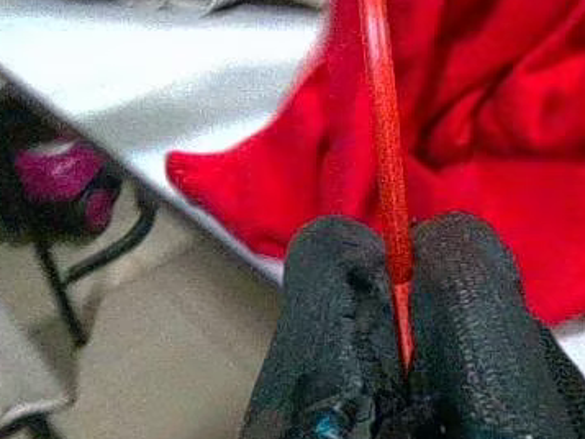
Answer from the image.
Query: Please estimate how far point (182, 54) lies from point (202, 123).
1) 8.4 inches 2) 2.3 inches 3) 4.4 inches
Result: 3)
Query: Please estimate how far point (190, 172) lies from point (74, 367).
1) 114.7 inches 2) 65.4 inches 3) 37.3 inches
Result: 3)
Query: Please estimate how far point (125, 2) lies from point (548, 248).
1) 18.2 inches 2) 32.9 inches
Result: 1)
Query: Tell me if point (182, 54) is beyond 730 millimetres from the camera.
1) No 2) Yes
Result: 1)
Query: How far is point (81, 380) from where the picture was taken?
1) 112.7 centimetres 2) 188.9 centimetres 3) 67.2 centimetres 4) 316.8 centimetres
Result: 1)
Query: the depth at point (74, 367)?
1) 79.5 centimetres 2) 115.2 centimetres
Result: 2)
